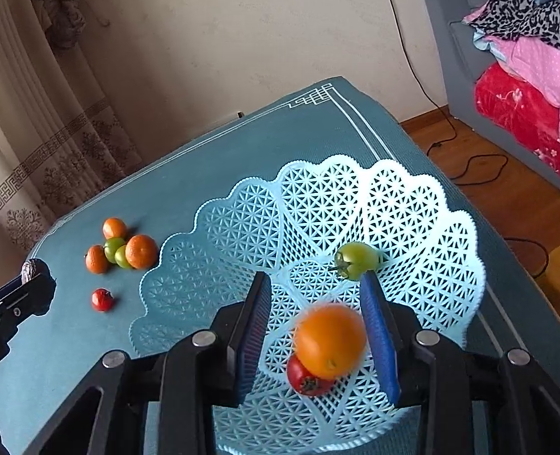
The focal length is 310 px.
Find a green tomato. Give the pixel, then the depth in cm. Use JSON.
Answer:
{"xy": [355, 258], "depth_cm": 20.0}

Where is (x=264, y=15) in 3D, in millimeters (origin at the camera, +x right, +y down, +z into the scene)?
(-97, -976, 1194)

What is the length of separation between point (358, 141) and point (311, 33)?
124.2cm

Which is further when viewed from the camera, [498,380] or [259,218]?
[259,218]

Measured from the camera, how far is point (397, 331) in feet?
0.262

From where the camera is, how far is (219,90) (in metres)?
1.396

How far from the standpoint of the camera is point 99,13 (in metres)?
1.044

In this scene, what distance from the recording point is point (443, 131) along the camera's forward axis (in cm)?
147.6

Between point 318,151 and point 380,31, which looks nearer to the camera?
point 318,151

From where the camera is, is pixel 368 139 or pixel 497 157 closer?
pixel 368 139

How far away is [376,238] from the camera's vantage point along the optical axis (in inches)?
8.66

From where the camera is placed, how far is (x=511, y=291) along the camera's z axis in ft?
0.506

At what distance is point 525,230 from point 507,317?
41.48 inches

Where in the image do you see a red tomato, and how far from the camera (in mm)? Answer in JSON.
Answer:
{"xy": [305, 377], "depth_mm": 149}

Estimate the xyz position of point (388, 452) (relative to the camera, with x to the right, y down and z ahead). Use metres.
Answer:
(0.053, 0.122, 0.125)

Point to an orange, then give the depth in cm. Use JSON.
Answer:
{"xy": [329, 340], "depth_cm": 13.2}

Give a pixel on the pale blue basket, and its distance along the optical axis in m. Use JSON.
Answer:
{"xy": [418, 221], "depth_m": 0.191}

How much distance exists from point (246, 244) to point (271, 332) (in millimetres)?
81

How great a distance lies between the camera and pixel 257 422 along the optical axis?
0.451 feet

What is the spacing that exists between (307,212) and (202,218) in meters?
0.087

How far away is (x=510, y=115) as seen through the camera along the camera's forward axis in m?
0.978
